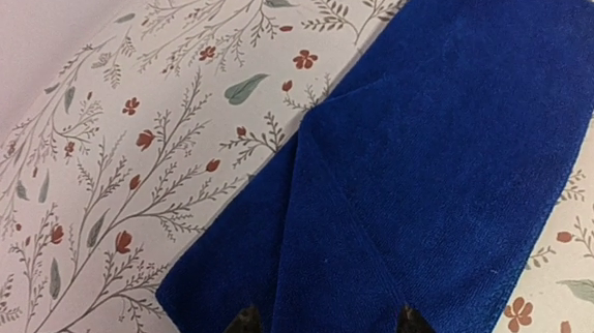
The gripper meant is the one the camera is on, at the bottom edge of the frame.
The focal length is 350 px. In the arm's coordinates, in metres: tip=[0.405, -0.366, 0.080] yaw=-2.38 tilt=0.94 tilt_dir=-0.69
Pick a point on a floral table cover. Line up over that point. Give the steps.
Floral table cover: pixel (161, 115)
Going straight down, the gripper lands at: (351, 321)
Error right in the image ≈ -0.134 m
Error up in the image ≈ 0.132 m
Image right, in the arm's axes = (cos(yaw), sin(yaw)) = (cos(-2.38), sin(-2.38)) = (-0.724, -0.690)
Image up, in the arm's axes = (-sin(yaw), cos(yaw)) = (0.690, -0.724)
Move = error right × image right + error up × image up = -0.134 × (-0.724, -0.690) + 0.132 × (0.690, -0.724) = (0.188, -0.003) m
Goal = tip + move = (0.405, -0.366) + (0.188, -0.003) = (0.593, -0.369) m
Distance to move = √(0.188² + (-0.003)²) = 0.188 m
Already lined up (within 0.02 m)? 0.188 ≥ 0.02, so no
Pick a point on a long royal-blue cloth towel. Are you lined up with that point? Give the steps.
Long royal-blue cloth towel: pixel (412, 189)
Going straight down, the gripper lands at: (351, 321)
Error right in the image ≈ 0.032 m
Error up in the image ≈ 0.063 m
Image right, in the arm's axes = (cos(yaw), sin(yaw)) = (cos(-2.38), sin(-2.38)) = (-0.724, -0.690)
Image up, in the arm's axes = (-sin(yaw), cos(yaw)) = (0.690, -0.724)
Move = error right × image right + error up × image up = 0.032 × (-0.724, -0.690) + 0.063 × (0.690, -0.724) = (0.020, -0.068) m
Goal = tip + move = (0.405, -0.366) + (0.020, -0.068) = (0.425, -0.434) m
Distance to move = √(0.020² + (-0.068)²) = 0.071 m
Lined up (within 0.02 m)? 0.071 ≥ 0.02, so no
